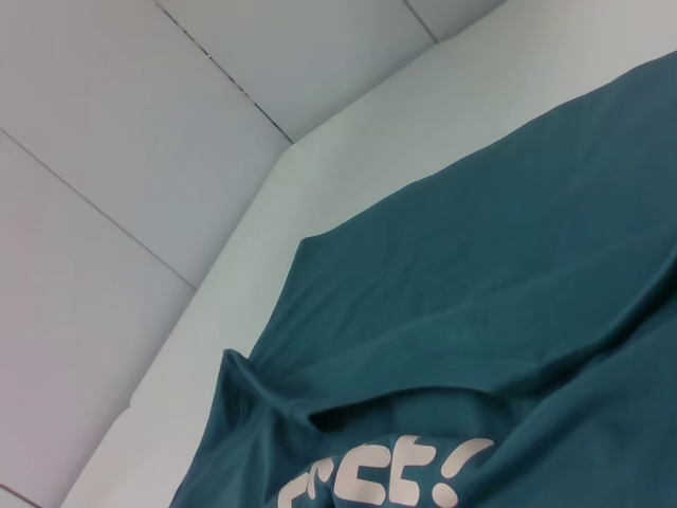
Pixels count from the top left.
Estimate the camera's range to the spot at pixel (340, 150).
Close to 0.978 meters.
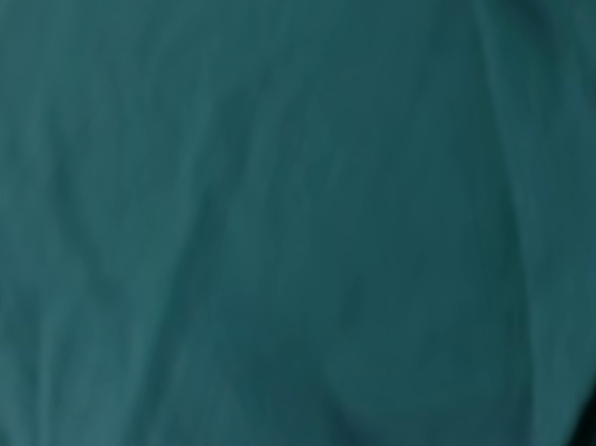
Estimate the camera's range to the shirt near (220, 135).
Close to 0.286 meters.
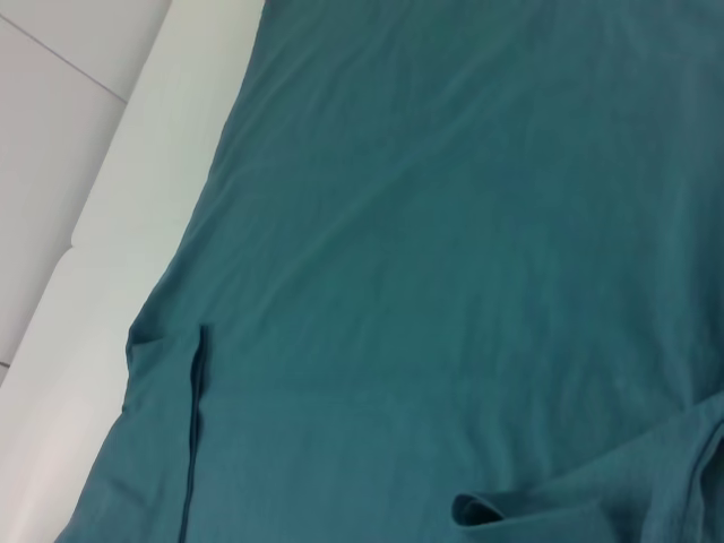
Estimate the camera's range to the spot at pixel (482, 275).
Close to 0.383 meters.
